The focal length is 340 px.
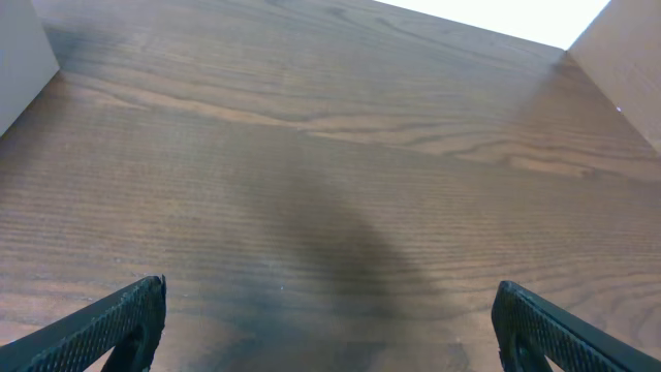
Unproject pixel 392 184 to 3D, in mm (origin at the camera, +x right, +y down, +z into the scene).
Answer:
(59, 0, 301)

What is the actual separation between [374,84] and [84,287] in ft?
1.09

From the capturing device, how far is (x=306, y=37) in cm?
42.2

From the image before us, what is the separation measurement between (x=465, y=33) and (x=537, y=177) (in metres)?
0.31

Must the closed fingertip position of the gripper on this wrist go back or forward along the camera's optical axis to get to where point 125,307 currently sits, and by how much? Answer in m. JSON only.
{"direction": "back", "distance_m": 0.017}

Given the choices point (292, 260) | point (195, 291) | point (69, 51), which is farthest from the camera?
point (69, 51)

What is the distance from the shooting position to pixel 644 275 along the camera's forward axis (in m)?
0.31

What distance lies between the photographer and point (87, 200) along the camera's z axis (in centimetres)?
22.3

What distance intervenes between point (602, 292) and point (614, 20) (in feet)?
1.71

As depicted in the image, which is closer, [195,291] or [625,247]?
[195,291]

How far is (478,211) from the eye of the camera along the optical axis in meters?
0.31

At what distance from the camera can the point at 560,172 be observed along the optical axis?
1.236ft

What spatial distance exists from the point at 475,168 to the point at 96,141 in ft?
1.12

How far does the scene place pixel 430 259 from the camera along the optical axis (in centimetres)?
26.1

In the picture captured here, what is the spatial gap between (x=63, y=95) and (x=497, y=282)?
1.250 feet

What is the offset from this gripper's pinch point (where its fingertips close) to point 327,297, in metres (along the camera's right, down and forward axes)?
(0.001, 0.040, 0.128)

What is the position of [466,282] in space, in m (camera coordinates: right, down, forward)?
(0.106, 0.075, 0.255)

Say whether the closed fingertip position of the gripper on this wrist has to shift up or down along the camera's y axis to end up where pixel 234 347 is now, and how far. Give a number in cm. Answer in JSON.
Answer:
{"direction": "down", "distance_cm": 5.9}

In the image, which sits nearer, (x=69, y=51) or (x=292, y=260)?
(x=292, y=260)

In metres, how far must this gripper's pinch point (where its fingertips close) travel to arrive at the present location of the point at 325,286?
0.14

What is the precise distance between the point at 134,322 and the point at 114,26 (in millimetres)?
372

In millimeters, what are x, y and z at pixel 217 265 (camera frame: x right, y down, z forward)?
(-72, 52, 218)

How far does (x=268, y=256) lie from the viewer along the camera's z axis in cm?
23.0

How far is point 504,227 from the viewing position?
0.30m

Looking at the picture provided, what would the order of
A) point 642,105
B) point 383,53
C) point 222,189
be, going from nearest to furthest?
point 222,189 < point 383,53 < point 642,105

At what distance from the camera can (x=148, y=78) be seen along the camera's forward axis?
1.013 ft
